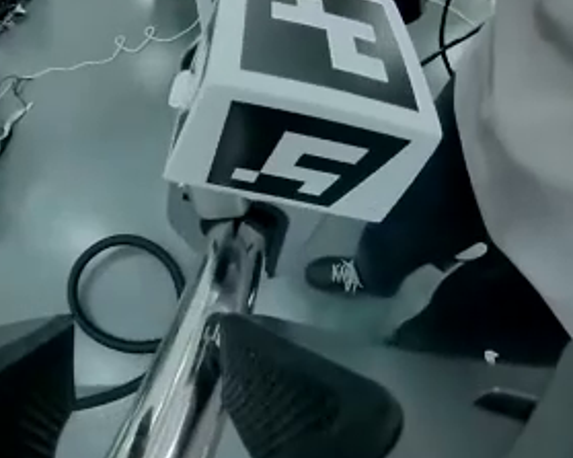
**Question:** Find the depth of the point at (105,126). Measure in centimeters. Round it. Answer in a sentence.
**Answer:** The point at (105,126) sits 111 cm from the camera.

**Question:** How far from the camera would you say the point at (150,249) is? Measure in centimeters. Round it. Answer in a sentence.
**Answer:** From the viewpoint of this photo, the point at (150,249) is 98 cm away.

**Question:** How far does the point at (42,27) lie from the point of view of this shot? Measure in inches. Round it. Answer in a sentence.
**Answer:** Looking through the camera, the point at (42,27) is about 50 in away.

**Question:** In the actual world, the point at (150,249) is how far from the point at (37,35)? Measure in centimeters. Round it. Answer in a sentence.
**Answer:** Between the point at (150,249) and the point at (37,35), the distance is 166 cm.

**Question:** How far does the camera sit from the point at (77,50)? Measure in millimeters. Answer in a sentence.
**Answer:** From the lens, the point at (77,50) is about 1230 mm away.

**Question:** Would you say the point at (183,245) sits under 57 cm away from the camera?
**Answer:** no

